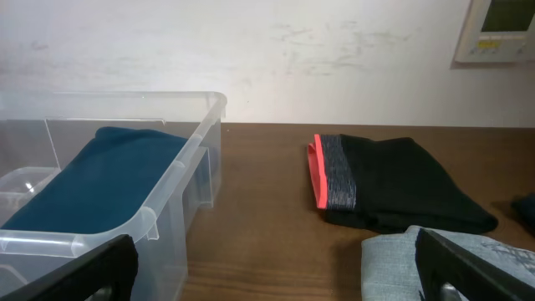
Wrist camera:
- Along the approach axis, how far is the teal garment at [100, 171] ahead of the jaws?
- around 20.4 centimetres
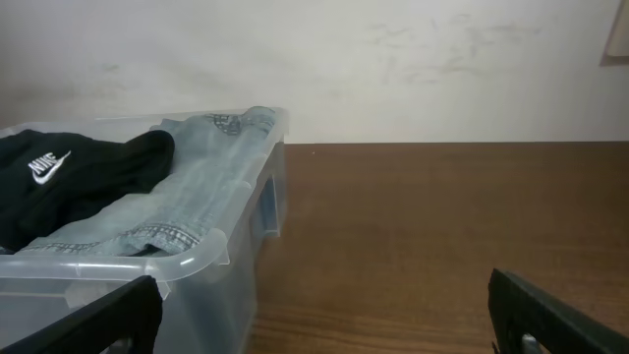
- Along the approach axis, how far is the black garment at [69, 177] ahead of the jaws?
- around 18.2 centimetres
